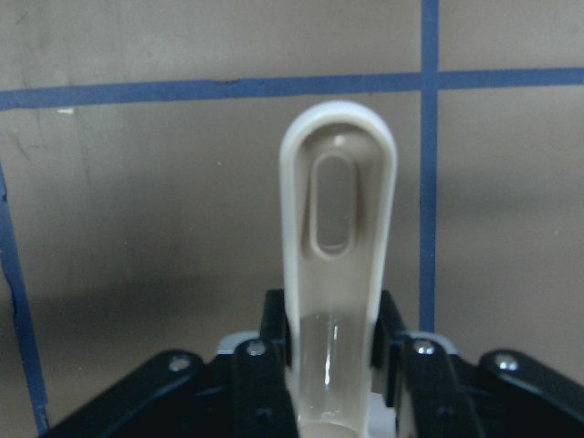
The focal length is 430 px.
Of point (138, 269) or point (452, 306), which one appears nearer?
point (138, 269)

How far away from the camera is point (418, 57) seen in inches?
9.05

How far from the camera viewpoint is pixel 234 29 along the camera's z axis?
21.9cm

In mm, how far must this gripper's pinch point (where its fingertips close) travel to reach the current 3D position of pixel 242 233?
97

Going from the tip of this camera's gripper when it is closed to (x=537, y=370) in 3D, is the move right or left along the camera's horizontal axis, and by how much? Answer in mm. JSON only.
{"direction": "right", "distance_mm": 44}

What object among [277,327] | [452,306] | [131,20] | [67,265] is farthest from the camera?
[452,306]

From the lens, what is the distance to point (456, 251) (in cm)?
25.5

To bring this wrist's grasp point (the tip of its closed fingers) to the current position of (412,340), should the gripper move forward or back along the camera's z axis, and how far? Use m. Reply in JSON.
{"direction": "back", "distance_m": 0.045}

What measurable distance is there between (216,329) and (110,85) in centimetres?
14.6

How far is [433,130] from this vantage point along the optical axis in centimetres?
23.9

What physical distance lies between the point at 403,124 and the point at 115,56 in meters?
0.156

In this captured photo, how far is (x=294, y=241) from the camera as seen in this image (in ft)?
0.444

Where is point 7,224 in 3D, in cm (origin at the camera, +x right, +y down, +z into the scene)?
(-15.7, 0.4, 22.9)

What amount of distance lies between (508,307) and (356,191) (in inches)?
6.74

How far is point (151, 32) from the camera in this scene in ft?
0.708

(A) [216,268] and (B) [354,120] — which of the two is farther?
(A) [216,268]

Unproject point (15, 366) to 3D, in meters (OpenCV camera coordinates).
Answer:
(-0.164, 0.086, 0.245)

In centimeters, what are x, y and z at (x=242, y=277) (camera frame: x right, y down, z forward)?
(-3.3, 3.5, 24.6)

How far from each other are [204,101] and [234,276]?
0.323 feet

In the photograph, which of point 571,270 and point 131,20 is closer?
point 131,20

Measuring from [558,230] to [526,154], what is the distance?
0.172ft

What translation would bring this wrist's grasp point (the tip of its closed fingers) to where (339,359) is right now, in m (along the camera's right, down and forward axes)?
(0.004, 0.015, 0.002)

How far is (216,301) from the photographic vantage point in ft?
0.813

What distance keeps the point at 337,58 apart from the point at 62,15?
13.9 cm

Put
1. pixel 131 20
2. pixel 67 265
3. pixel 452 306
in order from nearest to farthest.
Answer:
pixel 131 20, pixel 67 265, pixel 452 306

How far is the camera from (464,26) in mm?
229

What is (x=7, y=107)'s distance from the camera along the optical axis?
0.710 ft
